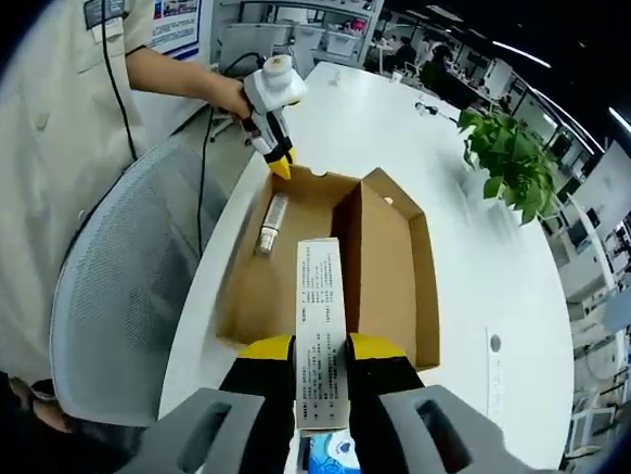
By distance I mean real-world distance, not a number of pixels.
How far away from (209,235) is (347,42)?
2.246 m

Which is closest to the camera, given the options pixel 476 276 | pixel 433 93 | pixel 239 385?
pixel 239 385

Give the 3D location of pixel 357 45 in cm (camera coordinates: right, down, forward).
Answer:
(38.7, -184.6, 159.2)

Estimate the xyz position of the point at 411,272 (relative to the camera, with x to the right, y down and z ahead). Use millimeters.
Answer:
(170, 64, 378)

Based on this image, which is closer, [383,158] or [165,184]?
[165,184]

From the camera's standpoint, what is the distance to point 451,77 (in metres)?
2.037

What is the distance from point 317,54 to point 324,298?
232.7 cm

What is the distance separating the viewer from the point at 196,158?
0.340m

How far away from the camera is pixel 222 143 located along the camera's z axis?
172.5cm

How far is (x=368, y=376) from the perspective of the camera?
0.230 feet

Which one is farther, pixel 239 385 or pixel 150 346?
pixel 150 346

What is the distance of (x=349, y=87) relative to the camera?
3.124ft

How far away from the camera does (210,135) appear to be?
5.618ft

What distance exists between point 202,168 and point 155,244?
154 mm

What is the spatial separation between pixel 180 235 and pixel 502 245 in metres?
0.798

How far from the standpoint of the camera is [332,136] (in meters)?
0.621

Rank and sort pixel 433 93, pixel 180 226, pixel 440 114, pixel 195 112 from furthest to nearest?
1. pixel 433 93
2. pixel 195 112
3. pixel 440 114
4. pixel 180 226

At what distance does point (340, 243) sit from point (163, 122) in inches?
76.76

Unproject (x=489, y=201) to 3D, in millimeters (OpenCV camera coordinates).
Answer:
(527, -108, 540)

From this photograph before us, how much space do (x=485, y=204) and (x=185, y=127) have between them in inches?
94.02

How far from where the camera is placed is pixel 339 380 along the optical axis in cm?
9.7

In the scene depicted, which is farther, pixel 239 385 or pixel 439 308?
pixel 439 308

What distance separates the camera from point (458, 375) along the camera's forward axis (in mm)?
295
